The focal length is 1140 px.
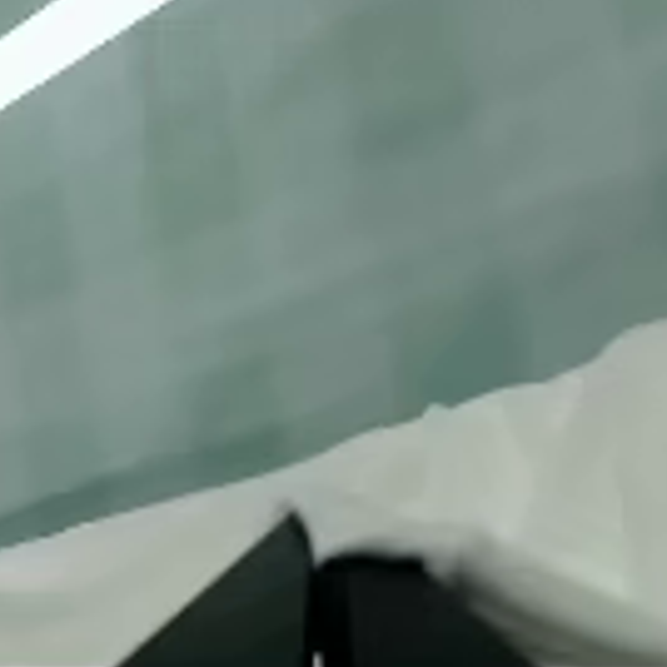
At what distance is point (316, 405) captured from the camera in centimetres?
30.5

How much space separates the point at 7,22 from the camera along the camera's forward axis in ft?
1.30

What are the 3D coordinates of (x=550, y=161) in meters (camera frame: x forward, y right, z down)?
(0.265, 0.050, -0.040)

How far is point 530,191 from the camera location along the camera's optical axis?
0.27m

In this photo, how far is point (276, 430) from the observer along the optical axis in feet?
1.03

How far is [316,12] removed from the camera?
12.21 inches

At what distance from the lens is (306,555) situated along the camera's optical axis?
0.17 metres

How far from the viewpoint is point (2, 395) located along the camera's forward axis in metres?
0.39

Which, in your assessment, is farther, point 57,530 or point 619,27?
point 57,530

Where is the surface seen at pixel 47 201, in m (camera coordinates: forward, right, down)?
(0.381, -0.096, -0.044)

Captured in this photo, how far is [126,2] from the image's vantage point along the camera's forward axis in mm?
357

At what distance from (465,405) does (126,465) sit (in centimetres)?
12.4

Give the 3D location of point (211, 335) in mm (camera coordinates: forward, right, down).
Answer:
(330, -35, 1)

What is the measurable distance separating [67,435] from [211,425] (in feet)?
0.22

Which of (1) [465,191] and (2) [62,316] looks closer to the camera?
(1) [465,191]

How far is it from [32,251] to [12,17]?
0.08 m

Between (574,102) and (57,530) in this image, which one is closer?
(574,102)

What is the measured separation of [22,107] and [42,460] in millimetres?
121

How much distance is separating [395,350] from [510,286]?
0.04 m

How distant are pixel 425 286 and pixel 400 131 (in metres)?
0.04

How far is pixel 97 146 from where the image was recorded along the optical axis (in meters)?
0.37
